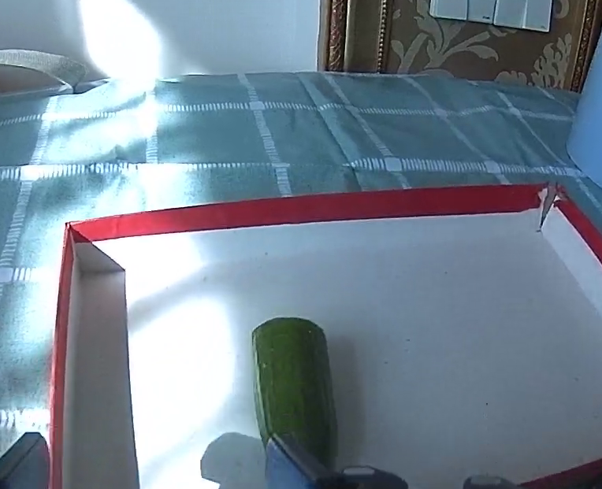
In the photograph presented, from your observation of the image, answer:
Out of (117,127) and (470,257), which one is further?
(117,127)

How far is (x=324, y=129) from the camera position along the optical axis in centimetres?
48.4

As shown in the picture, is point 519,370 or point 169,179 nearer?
point 519,370

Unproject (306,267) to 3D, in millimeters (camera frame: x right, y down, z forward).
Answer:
(3, 13, 330)

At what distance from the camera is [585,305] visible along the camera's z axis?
1.105 feet

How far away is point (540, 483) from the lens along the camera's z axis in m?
0.207

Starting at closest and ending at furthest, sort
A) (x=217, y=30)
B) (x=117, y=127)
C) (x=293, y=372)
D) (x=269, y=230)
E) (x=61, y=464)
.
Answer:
1. (x=61, y=464)
2. (x=293, y=372)
3. (x=269, y=230)
4. (x=117, y=127)
5. (x=217, y=30)

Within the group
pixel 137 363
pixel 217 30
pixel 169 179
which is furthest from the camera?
pixel 217 30

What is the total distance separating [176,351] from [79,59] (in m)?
0.521

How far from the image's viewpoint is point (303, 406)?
0.728 feet

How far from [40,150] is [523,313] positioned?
359mm

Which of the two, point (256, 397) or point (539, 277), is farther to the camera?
point (539, 277)

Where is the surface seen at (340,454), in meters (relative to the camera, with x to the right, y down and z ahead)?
(0.019, 0.088, 0.239)

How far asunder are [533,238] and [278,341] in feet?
0.735

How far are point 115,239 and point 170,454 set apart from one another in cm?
13.2

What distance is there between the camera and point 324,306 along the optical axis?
1.010ft

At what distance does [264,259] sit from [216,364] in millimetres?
81

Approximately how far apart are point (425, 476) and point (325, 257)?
14.3cm

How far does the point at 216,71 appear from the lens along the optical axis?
0.704 metres

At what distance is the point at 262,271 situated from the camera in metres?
0.325

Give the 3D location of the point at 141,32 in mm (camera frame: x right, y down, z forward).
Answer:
(-181, -260, 662)

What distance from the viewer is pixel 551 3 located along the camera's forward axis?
655mm

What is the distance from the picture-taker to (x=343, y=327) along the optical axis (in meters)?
0.299
